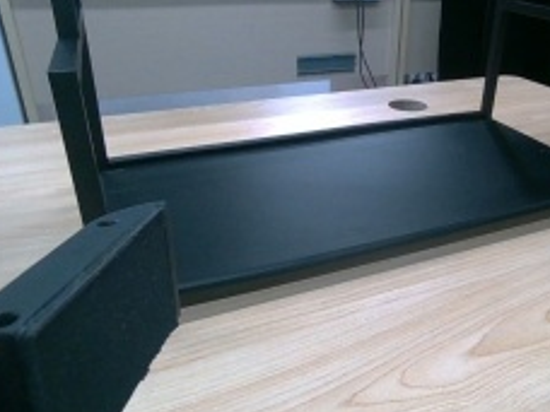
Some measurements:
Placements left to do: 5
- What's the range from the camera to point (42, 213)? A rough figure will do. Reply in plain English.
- Point (42, 213) is at a depth of 42 centimetres.
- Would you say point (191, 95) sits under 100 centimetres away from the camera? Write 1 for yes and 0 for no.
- 0
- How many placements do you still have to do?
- 5 placements
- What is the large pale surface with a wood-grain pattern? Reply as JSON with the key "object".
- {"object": "table"}
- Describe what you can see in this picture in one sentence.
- A black rack with a flat base and upright side posts stands on a light wood-grain table, with a dark gripper finger in the lower left corner and a pale wall behind.
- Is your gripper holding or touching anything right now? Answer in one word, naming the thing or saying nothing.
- Nothing
